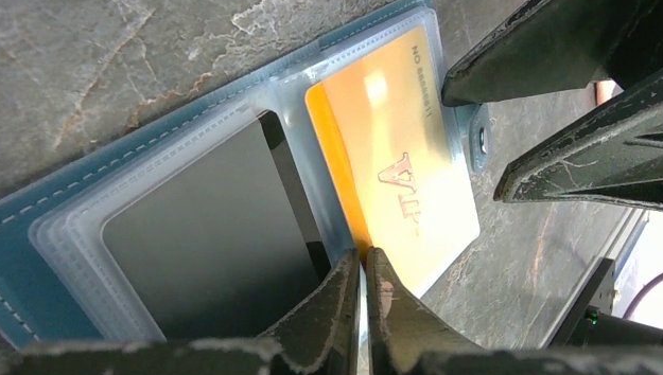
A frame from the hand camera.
Along the viewing direction, how far away is the surface at x=435, y=77?

15.6 centimetres.

Is it the surface at x=452, y=370 or the surface at x=163, y=52 that's farther from the camera?

The surface at x=163, y=52.

Report the depth value at the surface at x=283, y=208.

11.8 centimetres.

Could you estimate how far the surface at x=240, y=273 is from the camera?

10.8 centimetres.

Is the surface at x=531, y=12 nearer the camera than the surface at x=124, y=35 is?

No.

If you measured straight from the surface at x=163, y=52 to the surface at x=435, y=77 with a ruler, what would you get?

8.8 centimetres.

